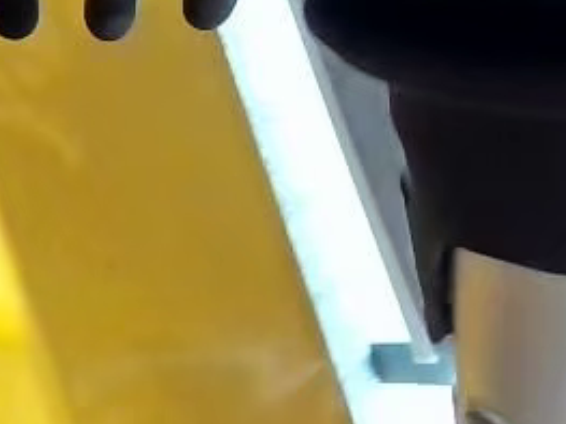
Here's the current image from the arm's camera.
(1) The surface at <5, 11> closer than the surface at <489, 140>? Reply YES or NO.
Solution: NO
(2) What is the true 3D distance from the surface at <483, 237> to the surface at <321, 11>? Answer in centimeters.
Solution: 2.8 centimeters
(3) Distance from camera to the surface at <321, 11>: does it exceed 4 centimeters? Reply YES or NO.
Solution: YES
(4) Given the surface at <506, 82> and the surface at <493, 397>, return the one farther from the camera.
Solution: The surface at <493, 397>
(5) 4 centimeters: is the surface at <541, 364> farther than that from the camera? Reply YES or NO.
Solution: YES
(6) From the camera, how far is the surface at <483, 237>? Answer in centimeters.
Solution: 7.3 centimeters
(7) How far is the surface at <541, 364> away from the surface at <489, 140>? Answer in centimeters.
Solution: 3.0 centimeters
